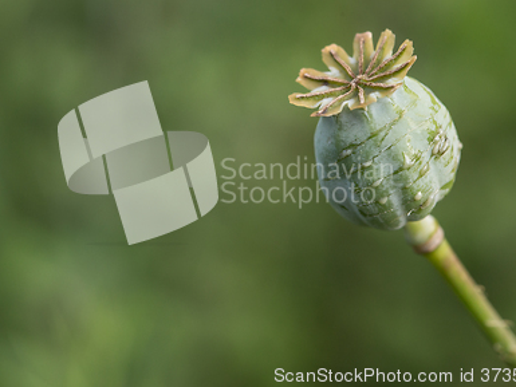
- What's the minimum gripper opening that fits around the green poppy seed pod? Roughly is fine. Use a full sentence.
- The width of the green poppy seed pod is 3 centimetres.
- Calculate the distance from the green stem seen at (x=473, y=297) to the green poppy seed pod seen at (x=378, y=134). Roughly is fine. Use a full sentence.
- The straight-line distance between the green stem seen at (x=473, y=297) and the green poppy seed pod seen at (x=378, y=134) is 5 centimetres.
